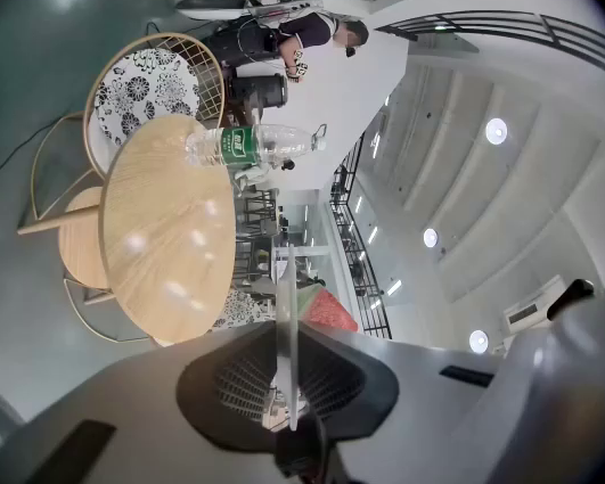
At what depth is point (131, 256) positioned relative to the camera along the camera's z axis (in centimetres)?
18.4

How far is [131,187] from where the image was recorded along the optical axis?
0.578 feet

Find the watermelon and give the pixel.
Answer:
(329, 312)

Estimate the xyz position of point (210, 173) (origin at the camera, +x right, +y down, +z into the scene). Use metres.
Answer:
(-0.270, -0.203, 0.445)

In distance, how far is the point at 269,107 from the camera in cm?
266.0

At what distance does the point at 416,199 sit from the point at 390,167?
1.592m

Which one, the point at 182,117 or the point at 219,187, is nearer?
the point at 182,117

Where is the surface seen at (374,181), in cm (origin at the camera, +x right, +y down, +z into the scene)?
(296.0, -244.1, 662.9)

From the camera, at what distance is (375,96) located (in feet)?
9.045

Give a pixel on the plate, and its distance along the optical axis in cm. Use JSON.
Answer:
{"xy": [285, 338], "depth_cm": 9.9}

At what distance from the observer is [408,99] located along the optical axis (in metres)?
3.962

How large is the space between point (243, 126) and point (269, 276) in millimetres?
2182

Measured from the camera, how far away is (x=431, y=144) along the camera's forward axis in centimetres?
412.7

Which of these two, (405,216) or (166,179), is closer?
(166,179)

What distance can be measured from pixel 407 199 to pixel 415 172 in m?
0.966

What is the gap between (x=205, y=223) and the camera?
43.3cm

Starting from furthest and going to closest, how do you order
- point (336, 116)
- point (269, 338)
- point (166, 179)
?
point (336, 116) → point (166, 179) → point (269, 338)

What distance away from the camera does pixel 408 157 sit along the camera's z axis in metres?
5.109

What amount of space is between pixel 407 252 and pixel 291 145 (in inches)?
238.73
